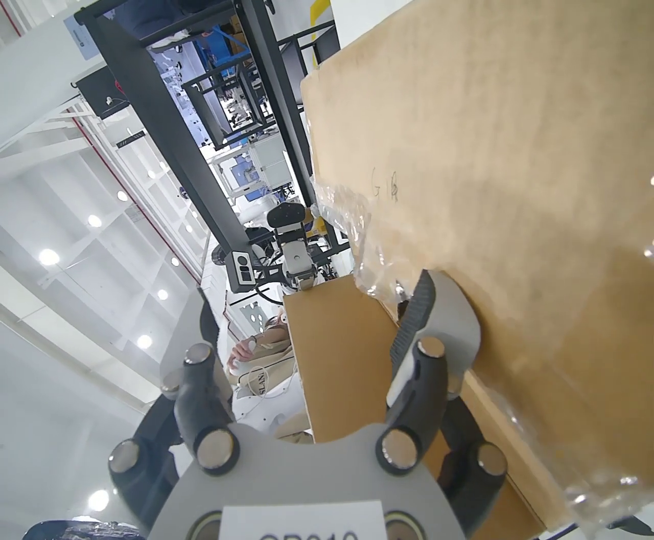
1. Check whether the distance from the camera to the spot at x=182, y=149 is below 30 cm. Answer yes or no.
no
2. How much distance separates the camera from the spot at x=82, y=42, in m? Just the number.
2.033
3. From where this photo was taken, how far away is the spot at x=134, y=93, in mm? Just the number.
500
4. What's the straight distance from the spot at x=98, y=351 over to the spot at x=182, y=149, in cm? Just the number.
366.0
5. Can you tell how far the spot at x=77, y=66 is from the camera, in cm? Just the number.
214.8
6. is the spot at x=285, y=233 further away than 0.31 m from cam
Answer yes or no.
yes
